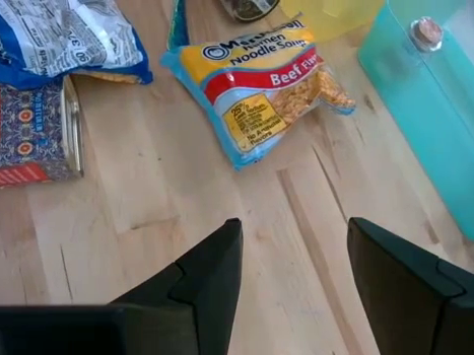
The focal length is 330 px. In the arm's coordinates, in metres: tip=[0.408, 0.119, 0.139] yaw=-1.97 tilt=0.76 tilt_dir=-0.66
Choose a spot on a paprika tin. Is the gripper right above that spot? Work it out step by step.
Paprika tin: pixel (14, 127)
Spot straight below the gripper: (237, 276)
Error right in the image: about -0.142 m
Error up in the image: about 0.076 m
Image right, in the arm's axes = (cos(yaw), sin(yaw)) = (cos(-1.97), sin(-1.97)) = (-0.389, -0.921)
Image up, in the arm's axes = (-sin(yaw), cos(yaw)) = (0.921, -0.389)
Move = error right * image right + error up * image up = -0.142 * (-0.389, -0.921) + 0.076 * (0.921, -0.389) = (0.125, 0.101) m
Target = tip + move = (0.408, 0.119) + (0.125, 0.101) = (0.533, 0.220) m
Length of the move = sqrt(0.125^2 + 0.101^2) = 0.161 m
Lined up (within 0.02 m)? 0.161 >= 0.02, so no
